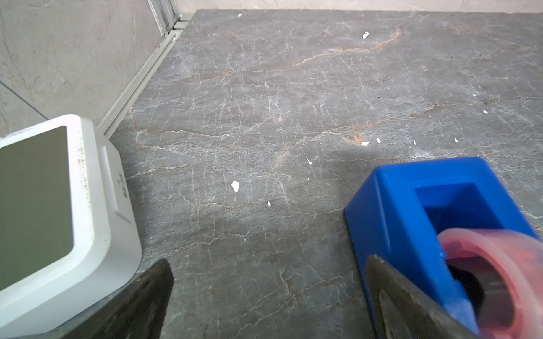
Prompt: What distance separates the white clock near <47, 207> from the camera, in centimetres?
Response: approx. 12.6 cm

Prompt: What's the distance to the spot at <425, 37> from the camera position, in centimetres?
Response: approx. 28.8 cm

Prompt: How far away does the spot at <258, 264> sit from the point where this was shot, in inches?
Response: approx. 5.7 in

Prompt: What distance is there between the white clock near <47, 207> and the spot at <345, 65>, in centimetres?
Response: approx. 31.6 cm

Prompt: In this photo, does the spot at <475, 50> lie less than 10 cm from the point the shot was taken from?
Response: no

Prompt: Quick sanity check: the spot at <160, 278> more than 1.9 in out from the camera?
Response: yes

